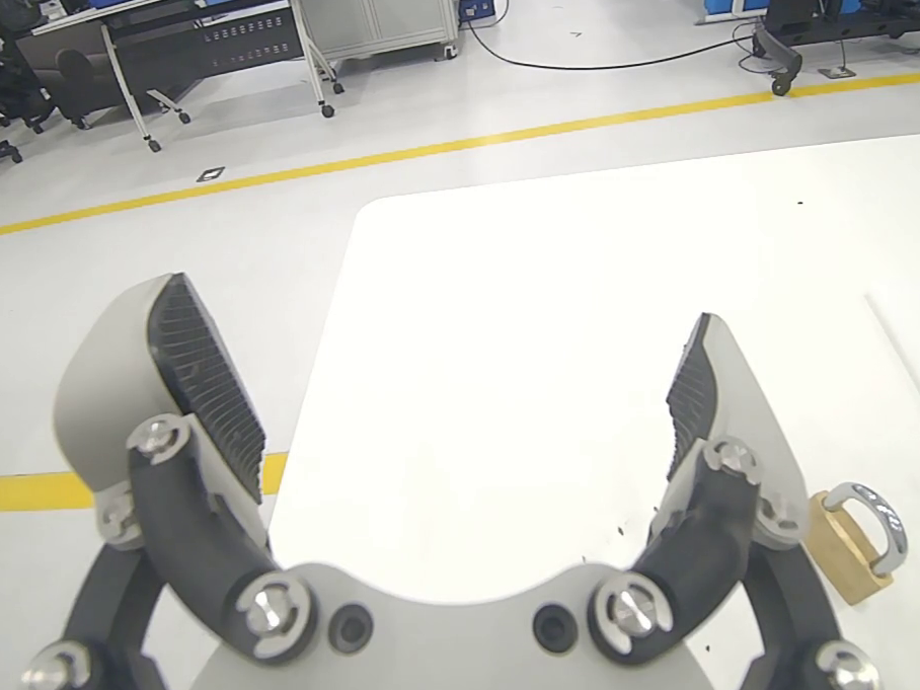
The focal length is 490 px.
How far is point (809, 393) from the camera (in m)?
0.295
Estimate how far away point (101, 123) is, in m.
3.266
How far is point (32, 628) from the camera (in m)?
0.935
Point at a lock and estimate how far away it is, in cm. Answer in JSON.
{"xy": [840, 548], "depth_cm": 21.4}
